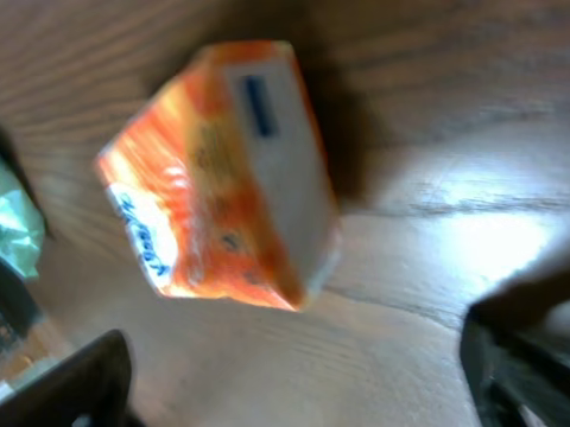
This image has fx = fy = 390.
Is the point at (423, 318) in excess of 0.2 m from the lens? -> no
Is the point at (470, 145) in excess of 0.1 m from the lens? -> no
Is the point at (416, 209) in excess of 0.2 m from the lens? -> no
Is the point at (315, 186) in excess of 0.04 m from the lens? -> yes
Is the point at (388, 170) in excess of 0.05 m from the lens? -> yes
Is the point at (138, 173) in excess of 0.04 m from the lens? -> yes
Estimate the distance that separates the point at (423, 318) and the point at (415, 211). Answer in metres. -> That's roughly 0.034 m.
